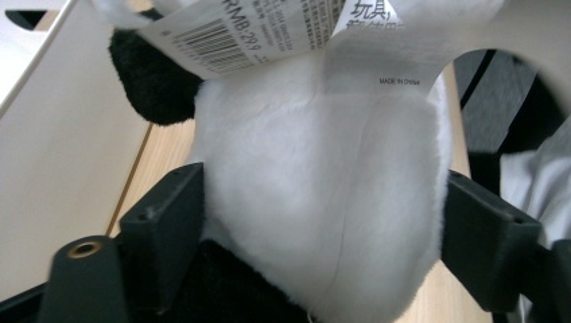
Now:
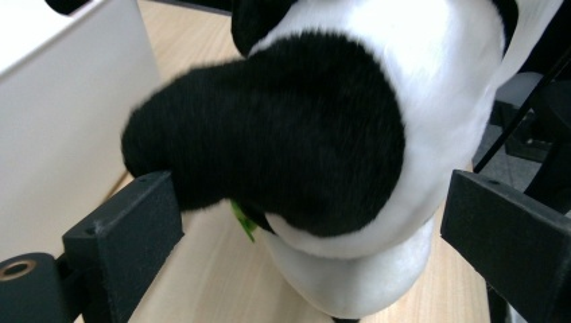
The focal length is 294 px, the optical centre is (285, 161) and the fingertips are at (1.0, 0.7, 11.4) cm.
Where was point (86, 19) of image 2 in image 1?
[50, 44]
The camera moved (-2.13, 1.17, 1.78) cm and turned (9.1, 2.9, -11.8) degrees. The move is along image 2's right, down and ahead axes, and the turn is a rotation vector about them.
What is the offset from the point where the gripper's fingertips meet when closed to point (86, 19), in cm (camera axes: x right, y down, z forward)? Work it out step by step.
In image 1: (50, 44)
Lens distortion: small
With the camera's turn undone = (50, 44) rotated by (-9.1, -2.9, 11.8) degrees = (64, 47)
Disparity in y = 47 - 19 = 28 px
Pixels from centre = 47 - 161 = -114 px
Depth = (focal length × move down - pixels from centre × move ahead) / disparity = (294 × 1.17 - (-114) × 1.78) / 28 = (343.98 - (-202.92)) / 28 = 546.9 / 28 = 19.5 cm
Right of the camera ≈ -13.4 cm
Down from the camera ≈ -9.6 cm
From the fingertips = (right, down, depth) - fingertips = (-13.4, -9.6, 19.5) - (1.0, 0.7, 11.4) = (-14.4, -10.3, 8.1) cm
Would the fingertips close on that exact spot? no
